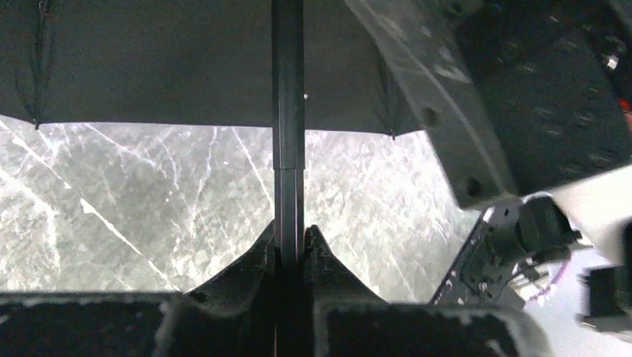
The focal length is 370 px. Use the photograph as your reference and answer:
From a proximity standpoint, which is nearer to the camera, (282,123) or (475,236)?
(282,123)

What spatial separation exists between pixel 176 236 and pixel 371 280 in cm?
26.7

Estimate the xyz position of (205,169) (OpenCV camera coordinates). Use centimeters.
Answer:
(-15.2, -1.2, 50.8)

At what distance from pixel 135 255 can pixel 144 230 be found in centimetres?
3.1

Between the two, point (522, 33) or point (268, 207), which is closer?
point (522, 33)

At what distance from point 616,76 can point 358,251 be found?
0.432 m

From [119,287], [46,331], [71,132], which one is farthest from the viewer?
[71,132]

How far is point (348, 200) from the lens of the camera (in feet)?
1.820

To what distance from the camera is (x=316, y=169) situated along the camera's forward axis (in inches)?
22.05

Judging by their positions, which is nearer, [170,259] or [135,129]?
[170,259]

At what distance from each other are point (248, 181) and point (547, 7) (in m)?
0.431

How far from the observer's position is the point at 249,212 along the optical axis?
0.504 metres

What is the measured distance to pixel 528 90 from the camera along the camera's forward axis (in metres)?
0.138

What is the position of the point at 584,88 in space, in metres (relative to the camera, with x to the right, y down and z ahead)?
(0.090, -0.030, 0.125)

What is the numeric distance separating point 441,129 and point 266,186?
400 mm

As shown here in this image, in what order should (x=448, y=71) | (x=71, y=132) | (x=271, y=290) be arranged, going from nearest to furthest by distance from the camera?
(x=271, y=290) < (x=448, y=71) < (x=71, y=132)

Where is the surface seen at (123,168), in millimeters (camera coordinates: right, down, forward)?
(-249, -13, 477)

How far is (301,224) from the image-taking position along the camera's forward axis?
106 millimetres

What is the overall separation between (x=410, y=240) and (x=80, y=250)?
438 millimetres

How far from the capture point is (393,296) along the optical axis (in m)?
0.517

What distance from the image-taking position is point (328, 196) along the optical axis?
1.797ft

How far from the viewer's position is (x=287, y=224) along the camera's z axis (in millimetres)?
104

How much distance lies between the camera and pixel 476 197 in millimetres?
145
